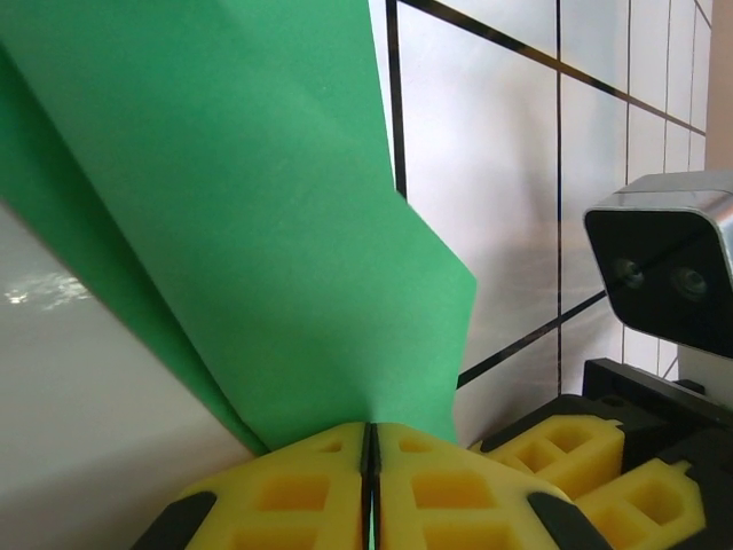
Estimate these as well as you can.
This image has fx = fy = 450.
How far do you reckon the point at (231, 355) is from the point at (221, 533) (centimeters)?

~2.7 centimeters

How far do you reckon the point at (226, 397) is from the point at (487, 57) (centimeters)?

~11.8 centimeters

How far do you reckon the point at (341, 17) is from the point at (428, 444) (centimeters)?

~8.3 centimeters

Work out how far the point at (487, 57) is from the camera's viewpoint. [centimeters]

~13.3 centimeters

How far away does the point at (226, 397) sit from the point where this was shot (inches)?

~3.0 inches

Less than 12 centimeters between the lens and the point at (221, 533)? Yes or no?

yes

